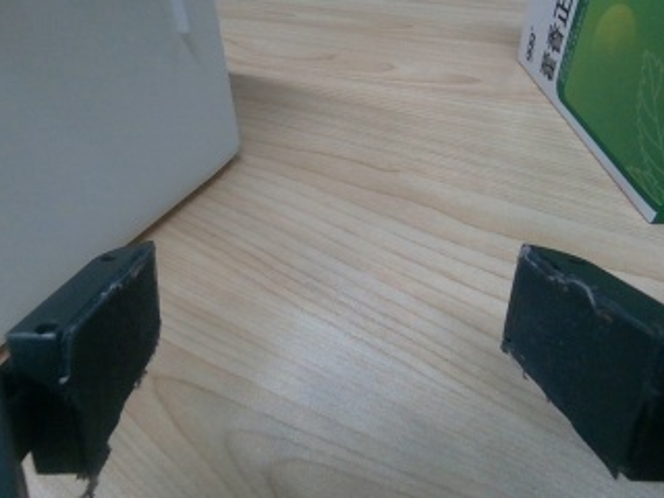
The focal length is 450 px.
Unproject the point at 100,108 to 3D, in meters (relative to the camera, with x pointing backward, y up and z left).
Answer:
(-0.137, 0.045, 0.074)

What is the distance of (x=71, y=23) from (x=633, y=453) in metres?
0.158

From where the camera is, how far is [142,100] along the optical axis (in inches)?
5.89

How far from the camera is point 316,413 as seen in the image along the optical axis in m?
0.125

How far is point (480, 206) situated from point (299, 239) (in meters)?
0.072

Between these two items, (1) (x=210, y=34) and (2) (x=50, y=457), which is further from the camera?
(1) (x=210, y=34)

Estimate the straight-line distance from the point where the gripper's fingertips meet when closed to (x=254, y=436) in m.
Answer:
0.048

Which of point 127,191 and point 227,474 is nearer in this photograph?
point 227,474

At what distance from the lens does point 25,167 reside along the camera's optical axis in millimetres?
123

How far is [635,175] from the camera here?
17.5cm

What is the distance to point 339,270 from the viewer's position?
16.2 centimetres

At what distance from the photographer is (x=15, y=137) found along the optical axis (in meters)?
0.117

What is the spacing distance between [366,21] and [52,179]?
0.268 m

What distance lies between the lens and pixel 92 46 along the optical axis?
0.416 ft

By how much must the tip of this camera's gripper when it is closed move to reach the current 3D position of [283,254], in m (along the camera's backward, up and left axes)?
(-0.056, 0.006, 0.016)

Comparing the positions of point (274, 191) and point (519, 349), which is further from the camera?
point (274, 191)

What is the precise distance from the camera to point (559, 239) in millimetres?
168

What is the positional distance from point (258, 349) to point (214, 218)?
0.068 m

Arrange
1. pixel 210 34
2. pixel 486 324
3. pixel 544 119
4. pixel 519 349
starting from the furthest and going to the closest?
pixel 544 119 → pixel 210 34 → pixel 486 324 → pixel 519 349

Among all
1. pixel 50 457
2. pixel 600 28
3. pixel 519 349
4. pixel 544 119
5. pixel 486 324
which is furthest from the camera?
pixel 544 119

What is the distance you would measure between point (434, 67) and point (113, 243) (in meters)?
0.206

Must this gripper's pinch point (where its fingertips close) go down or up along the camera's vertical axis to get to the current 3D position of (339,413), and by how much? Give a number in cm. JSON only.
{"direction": "down", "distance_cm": 3.7}

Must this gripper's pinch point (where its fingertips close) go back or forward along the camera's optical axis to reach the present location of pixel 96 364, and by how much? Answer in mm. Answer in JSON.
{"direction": "back", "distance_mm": 46}

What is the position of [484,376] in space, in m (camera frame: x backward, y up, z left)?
(-0.132, -0.036, -0.043)

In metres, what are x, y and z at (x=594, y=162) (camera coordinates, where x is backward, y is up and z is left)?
(-0.198, 0.036, -0.108)

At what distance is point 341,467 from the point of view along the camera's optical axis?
0.378 ft

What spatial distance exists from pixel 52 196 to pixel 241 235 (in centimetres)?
6.9
